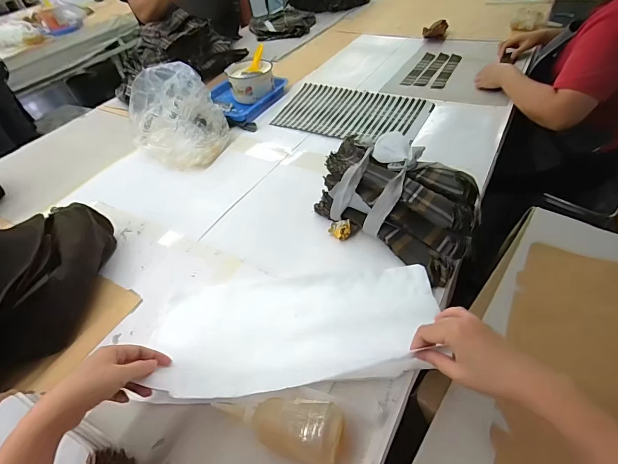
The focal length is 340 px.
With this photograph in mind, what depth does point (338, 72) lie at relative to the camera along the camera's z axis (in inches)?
46.07

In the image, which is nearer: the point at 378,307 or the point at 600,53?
the point at 378,307

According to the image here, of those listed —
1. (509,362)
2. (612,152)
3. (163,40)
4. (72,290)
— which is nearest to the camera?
(509,362)

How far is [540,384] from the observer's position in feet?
1.068

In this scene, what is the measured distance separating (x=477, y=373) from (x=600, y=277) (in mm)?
364

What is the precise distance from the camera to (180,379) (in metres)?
0.441

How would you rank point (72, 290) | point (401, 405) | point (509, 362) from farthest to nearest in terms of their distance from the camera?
point (72, 290), point (401, 405), point (509, 362)

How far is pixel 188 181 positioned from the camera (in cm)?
84.4

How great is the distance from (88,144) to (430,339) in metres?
1.152

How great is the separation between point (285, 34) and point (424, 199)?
3.977ft

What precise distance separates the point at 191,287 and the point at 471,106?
2.714 ft

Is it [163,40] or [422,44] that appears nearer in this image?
[163,40]

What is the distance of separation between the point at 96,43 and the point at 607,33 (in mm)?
2368

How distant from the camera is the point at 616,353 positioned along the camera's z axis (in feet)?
1.539

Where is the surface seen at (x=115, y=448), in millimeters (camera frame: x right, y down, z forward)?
(-234, 262, 415)

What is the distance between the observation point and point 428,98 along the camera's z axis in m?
0.996

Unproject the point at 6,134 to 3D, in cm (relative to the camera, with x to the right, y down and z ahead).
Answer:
(-139.0, -44.6, 158.0)

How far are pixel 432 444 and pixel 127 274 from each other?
1.861 ft

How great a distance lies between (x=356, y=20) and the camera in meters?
1.550

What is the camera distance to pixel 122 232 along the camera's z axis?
718 mm

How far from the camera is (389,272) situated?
567 millimetres

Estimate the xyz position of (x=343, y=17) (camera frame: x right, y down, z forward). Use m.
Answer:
(0.158, -0.986, 1.584)

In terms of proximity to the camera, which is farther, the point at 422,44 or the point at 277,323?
the point at 422,44
